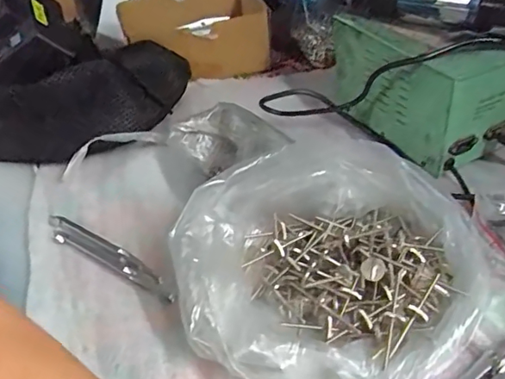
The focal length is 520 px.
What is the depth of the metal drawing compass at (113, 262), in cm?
38.4
